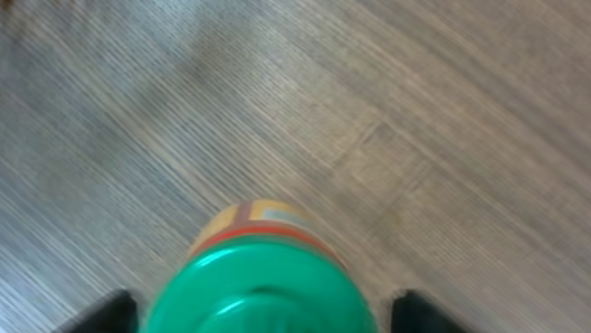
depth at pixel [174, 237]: 0.22 meters.
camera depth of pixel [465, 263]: 0.23 meters.
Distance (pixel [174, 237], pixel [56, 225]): 0.07 meters.
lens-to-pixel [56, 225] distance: 0.22 meters.
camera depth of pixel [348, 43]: 0.24 meters.
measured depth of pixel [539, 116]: 0.24 meters.
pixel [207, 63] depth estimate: 0.24 meters.
